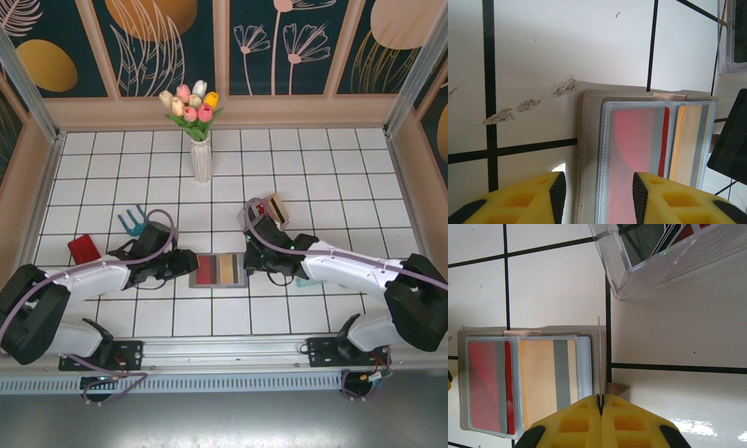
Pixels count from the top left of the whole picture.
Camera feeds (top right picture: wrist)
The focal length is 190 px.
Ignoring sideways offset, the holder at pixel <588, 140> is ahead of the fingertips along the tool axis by 1.6 centimetres.
